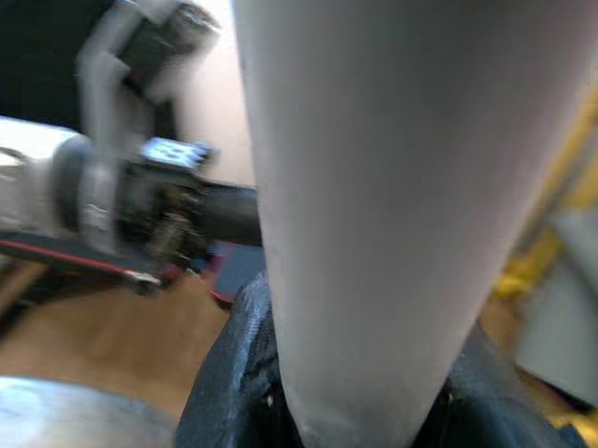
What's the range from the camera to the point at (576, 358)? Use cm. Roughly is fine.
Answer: 85cm or so.
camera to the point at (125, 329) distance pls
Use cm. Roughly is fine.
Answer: It's 92cm away.
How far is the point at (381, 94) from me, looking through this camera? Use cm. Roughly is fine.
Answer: 4cm, roughly.
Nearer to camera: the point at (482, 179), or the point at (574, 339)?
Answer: That would be the point at (482, 179).
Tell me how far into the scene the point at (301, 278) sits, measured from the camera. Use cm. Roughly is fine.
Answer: It's roughly 5cm from the lens.
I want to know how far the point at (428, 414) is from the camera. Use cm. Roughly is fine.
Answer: Depth: 6cm.
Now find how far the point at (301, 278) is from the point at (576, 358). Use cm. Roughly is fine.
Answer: roughly 105cm
